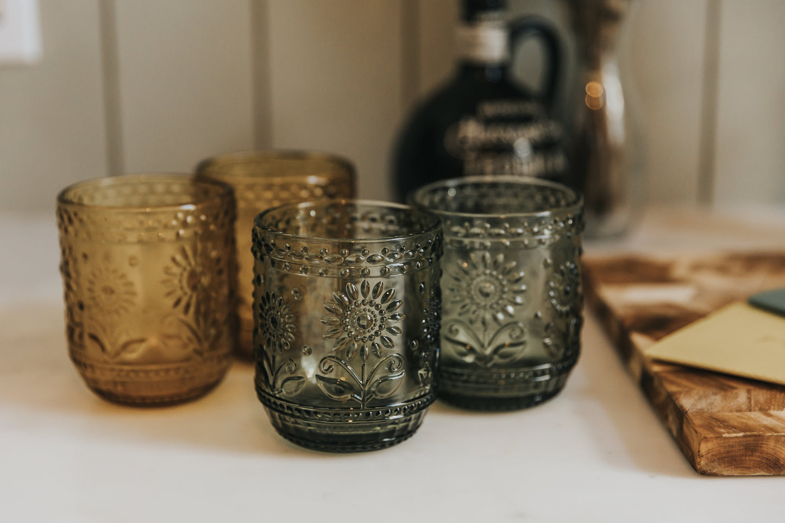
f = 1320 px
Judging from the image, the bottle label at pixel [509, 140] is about 7.6 centimeters long.
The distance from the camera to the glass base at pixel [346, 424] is 57.9 centimeters.
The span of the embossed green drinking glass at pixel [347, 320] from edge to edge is 8.0 centimeters.
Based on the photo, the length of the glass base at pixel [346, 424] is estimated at 6.6 centimeters.
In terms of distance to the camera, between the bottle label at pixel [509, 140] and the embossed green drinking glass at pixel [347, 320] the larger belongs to the bottle label.
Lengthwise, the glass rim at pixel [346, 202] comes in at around 8.6 centimeters.
